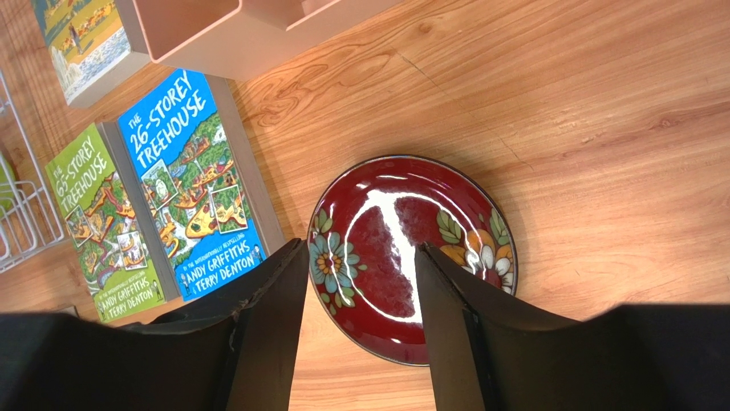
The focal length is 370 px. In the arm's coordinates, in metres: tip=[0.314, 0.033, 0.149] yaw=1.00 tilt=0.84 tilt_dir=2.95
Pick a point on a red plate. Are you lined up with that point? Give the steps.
Red plate: pixel (401, 201)
Going straight down, the gripper lands at: (429, 209)
Offset right in the image ≈ -0.020 m
Offset up in the image ≈ 0.005 m
Image right, in the arm's axes = (cos(yaw), sin(yaw)) = (cos(1.00), sin(1.00)) = (0.540, 0.841)
Image up, in the arm's axes = (-sin(yaw), cos(yaw)) = (-0.841, 0.540)
Move = offset right * image right + offset up * image up = -0.020 * (0.540, 0.841) + 0.005 * (-0.841, 0.540) = (-0.015, -0.014) m
New position = tip + move = (0.314, 0.033) + (-0.015, -0.014) = (0.299, 0.019) m
Length of the move = sqrt((-0.015)^2 + (-0.014)^2) = 0.021 m
Lined up (within 0.02 m)? 0.021 >= 0.02, so no
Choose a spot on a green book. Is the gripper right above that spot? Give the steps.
Green book: pixel (97, 212)
Going straight down, the gripper lands at: (429, 209)
Offset right in the image ≈ -0.360 m
Offset up in the image ≈ -0.016 m
Image right, in the arm's axes = (cos(yaw), sin(yaw)) = (cos(1.00), sin(1.00)) = (0.540, 0.841)
Image up, in the arm's axes = (-sin(yaw), cos(yaw)) = (-0.841, 0.540)
Move = offset right * image right + offset up * image up = -0.360 * (0.540, 0.841) + (-0.016) * (-0.841, 0.540) = (-0.181, -0.311) m
New position = tip + move = (0.314, 0.033) + (-0.181, -0.311) = (0.133, -0.278) m
Length of the move = sqrt((-0.181)^2 + (-0.311)^2) = 0.360 m
Lined up (within 0.02 m)? 0.360 >= 0.02, so no
